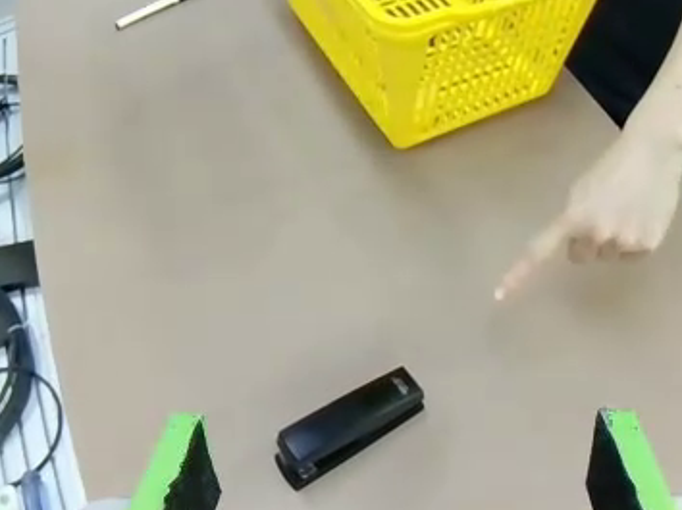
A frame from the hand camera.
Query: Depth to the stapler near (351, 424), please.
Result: 0.489 m
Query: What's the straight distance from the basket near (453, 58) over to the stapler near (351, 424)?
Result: 0.308 m
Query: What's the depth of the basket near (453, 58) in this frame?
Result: 0.564 m
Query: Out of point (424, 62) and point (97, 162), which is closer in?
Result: point (424, 62)
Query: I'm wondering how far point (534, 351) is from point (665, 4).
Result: 0.474 m
